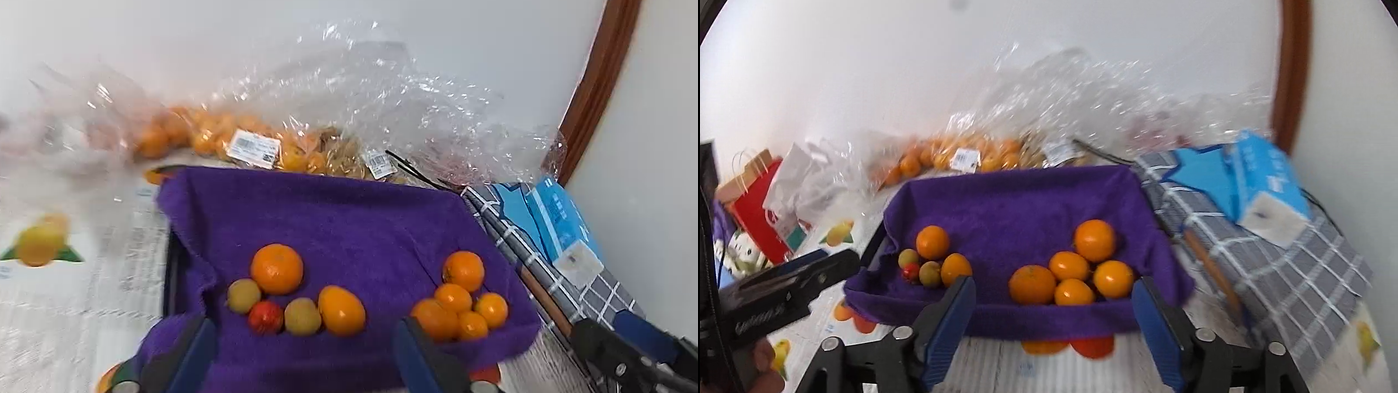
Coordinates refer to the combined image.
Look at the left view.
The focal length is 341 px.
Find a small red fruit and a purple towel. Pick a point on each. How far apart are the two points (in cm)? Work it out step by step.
Small red fruit: at (264, 316), depth ≈ 23.2 cm
Purple towel: at (344, 210), depth ≈ 37.2 cm
Gap in the image plane ≈ 10.9 cm
Depth gap = 37.2 - 23.2 = 14.0 cm
Straight-line distance = √(gap in the image plane² + depth gap²) = √(10.9² + 14.0²) = 17.7 cm
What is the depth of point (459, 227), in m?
0.38
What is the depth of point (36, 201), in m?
0.27
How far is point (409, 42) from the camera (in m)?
0.43
